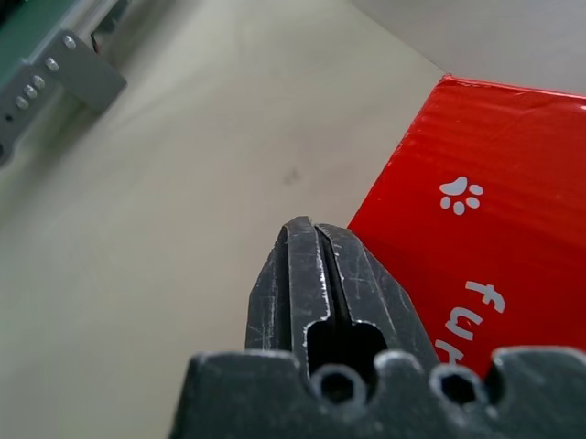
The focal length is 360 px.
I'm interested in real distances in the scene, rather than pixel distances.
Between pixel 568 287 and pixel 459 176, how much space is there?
3.5cm

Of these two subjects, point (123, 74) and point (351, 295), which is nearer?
point (351, 295)

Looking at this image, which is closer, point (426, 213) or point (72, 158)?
point (426, 213)

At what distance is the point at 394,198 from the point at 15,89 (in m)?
0.263

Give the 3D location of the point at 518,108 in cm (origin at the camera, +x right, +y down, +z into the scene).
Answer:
(5.8, -2.8, 9.0)

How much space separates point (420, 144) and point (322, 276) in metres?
0.057

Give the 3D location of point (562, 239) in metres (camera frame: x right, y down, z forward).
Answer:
(0.060, 0.004, 0.079)

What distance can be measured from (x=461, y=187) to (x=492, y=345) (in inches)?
1.54

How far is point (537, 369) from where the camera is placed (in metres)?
0.052

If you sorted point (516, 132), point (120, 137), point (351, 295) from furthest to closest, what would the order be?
1. point (120, 137)
2. point (516, 132)
3. point (351, 295)

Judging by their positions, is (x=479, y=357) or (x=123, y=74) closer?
(x=479, y=357)

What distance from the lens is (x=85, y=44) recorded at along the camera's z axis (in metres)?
0.256

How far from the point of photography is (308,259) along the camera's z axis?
0.072m

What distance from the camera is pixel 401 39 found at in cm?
20.9

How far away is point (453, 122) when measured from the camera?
0.099 meters

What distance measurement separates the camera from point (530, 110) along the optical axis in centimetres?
8.8

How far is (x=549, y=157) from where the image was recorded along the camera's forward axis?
0.276 ft

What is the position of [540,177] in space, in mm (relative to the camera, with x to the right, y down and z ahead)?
(59, -10, 84)

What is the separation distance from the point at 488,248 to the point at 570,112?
38 mm

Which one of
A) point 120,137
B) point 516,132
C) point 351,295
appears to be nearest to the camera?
point 351,295

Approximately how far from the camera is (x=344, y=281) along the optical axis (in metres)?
0.068

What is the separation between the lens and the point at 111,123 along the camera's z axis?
276 mm

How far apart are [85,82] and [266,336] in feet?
0.916
